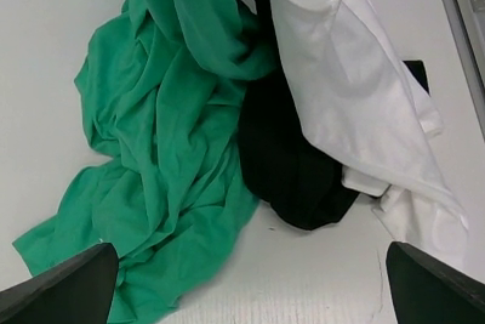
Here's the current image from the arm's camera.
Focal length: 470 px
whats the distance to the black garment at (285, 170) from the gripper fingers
0.203 m from the fingertips.

